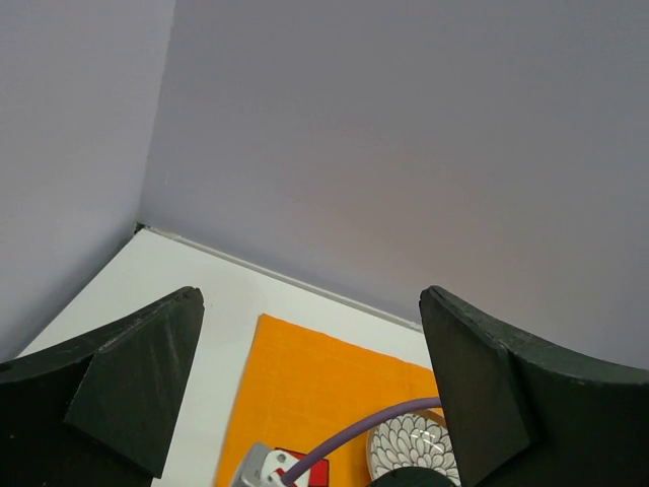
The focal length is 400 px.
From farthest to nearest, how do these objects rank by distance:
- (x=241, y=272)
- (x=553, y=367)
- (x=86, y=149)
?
(x=241, y=272) > (x=86, y=149) > (x=553, y=367)

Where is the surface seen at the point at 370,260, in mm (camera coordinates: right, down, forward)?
(88, 22, 812)

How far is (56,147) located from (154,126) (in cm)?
27.0

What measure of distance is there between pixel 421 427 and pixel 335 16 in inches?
25.17

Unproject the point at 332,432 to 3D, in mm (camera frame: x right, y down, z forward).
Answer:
(7, 259, 557)

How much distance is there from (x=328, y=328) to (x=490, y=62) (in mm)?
522

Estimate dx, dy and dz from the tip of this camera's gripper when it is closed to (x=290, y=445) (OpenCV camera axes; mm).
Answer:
(-42, 241, 367)

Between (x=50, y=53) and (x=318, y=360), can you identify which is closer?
(x=50, y=53)

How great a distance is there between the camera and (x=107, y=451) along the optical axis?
0.087 m

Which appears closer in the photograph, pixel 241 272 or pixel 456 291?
pixel 241 272

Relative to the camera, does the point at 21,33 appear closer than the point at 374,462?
Yes

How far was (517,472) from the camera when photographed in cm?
7.9

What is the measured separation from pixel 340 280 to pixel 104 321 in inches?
17.56

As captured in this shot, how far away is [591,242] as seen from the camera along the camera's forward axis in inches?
29.72

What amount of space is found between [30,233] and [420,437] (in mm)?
594

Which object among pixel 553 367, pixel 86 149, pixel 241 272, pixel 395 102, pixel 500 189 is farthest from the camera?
pixel 241 272

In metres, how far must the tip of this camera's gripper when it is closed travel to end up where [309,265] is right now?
0.680

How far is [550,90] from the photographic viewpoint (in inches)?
24.48

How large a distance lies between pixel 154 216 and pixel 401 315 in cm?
55.9

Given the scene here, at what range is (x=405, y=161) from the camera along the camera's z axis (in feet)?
2.296

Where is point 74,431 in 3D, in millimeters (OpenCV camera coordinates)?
(-49, 35, 76)

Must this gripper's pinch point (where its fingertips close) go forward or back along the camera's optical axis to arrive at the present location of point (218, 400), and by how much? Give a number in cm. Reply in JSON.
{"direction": "forward", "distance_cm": 38.1}

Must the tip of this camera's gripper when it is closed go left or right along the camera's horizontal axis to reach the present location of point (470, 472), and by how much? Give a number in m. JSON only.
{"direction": "right", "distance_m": 0.043}

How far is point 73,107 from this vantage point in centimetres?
45.2

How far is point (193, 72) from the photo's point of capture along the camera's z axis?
0.649m

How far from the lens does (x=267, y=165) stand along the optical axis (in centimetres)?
72.3

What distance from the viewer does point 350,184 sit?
730 millimetres
